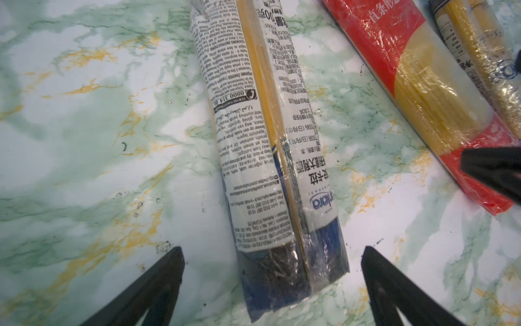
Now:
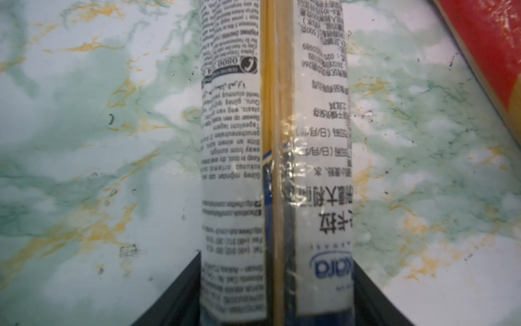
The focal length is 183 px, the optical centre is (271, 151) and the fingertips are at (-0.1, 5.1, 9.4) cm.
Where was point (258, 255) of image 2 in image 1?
[282, 205]
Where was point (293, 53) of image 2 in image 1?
[275, 84]
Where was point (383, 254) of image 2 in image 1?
[343, 201]
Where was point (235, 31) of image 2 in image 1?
[237, 74]
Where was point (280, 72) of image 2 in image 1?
[270, 96]
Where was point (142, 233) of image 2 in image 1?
[172, 230]
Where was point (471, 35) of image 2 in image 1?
[367, 53]
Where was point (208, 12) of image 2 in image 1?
[210, 59]
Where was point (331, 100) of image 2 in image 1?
[300, 108]
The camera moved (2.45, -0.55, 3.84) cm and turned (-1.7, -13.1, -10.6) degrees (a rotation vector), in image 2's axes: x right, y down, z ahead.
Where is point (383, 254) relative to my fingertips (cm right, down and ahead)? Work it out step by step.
In image 1: (343, 201)
Lens distortion: small
With the camera's turn undone = (343, 201) rotated by (1.7, 13.1, 10.6) degrees = (384, 219)
Shift in y = 219 - 254 = -35 px
Pixels from centre = 219 - 151 = 68 px
Depth = (focal length * move down - pixels from centre * move ahead) / shift = (183 * (-0.55) - 68 * 3.84) / (-35) = (-100.65 - 261.12) / (-35) = -361.77 / (-35) = 10.3 cm
Right of the camera: about 6.3 cm
Down from the camera: about 5.5 cm
Offset = (right, down, depth) - fingertips = (6.3, 5.5, 10.3) - (-0.1, 5.1, 9.4) = (6.4, 0.4, 0.9) cm
Is that point where the fingertips would close? no
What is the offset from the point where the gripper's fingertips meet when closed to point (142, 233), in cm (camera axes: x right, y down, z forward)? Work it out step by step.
In image 1: (172, 230)
Lens distortion: small
With the camera's turn undone = (172, 230) rotated by (1.7, 13.1, 10.6) degrees = (211, 203)
Shift in x = 211 - 142 = 69 px
Pixels from centre = 211 - 271 = -60 px
Depth = (focal length * move right - pixels from centre * move ahead) / shift = (183 * 2.45 - (-60) * 3.84) / 69 = (448.35 - (-230.4)) / 69 = 678.75 / 69 = 9.8 cm
Right of the camera: about -7.0 cm
Down from the camera: about 4.2 cm
Offset = (right, down, depth) - fingertips = (-7.0, 4.2, 9.8) - (-0.1, 5.1, 9.4) = (-6.9, -0.9, 0.4) cm
Is that point where the fingertips would close? no
